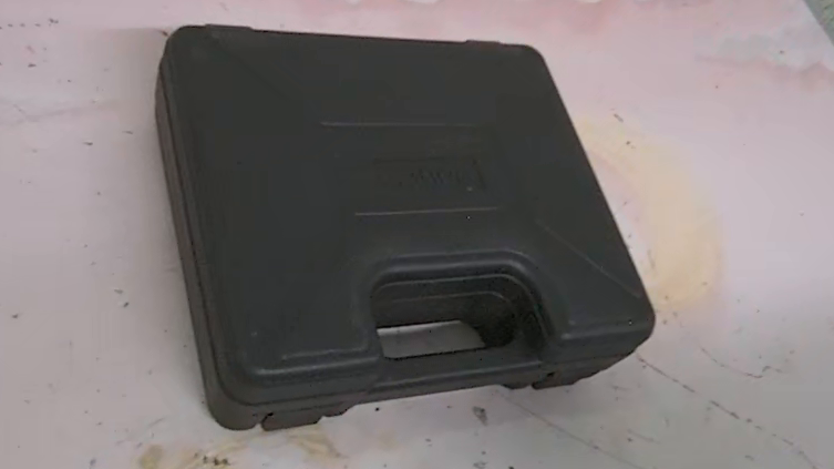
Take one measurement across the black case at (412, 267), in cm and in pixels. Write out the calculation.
Actual span ≈ 18.3 cm
Edge pixels: (377, 39), (432, 392)
Apparent span = √((432 − 377)² + (392 − 39)²) = 357 px
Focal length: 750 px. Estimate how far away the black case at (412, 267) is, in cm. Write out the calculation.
Distance from the camera = focal length × actual span / apparent span = 750 × 18.3 / 357 = 38.4 cm
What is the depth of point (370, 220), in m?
0.35
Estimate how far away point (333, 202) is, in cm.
35.1
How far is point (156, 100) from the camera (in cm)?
38.9
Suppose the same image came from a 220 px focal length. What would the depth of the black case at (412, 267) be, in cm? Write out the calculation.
Distance from the camera = focal length × actual span / apparent span = 220 × 18.3 / 357 = 11.3 cm
